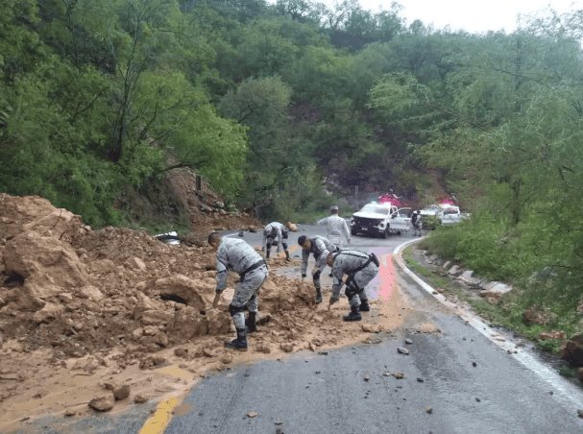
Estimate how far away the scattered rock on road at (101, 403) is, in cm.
441.4
